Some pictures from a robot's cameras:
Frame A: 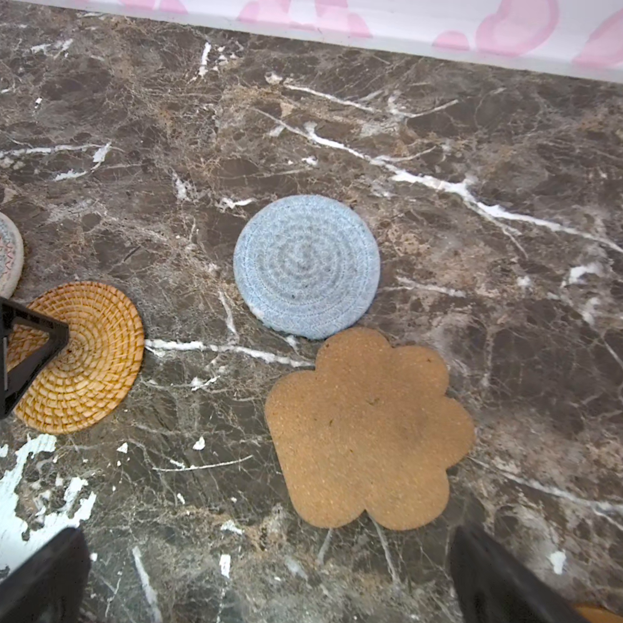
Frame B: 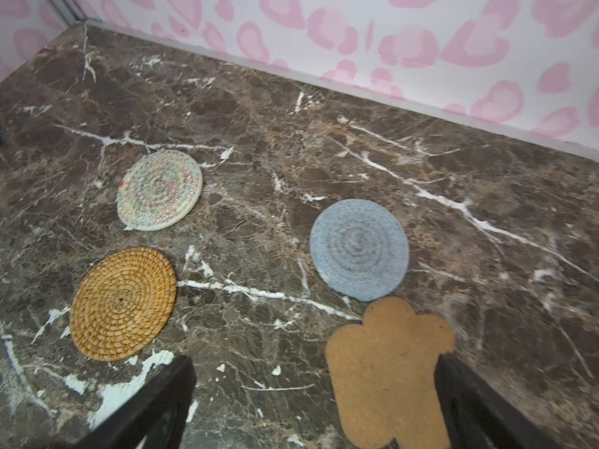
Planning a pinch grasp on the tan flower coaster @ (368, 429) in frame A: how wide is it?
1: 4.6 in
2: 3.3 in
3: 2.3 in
1

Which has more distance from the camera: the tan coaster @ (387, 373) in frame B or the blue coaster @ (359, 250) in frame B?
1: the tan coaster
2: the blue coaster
2

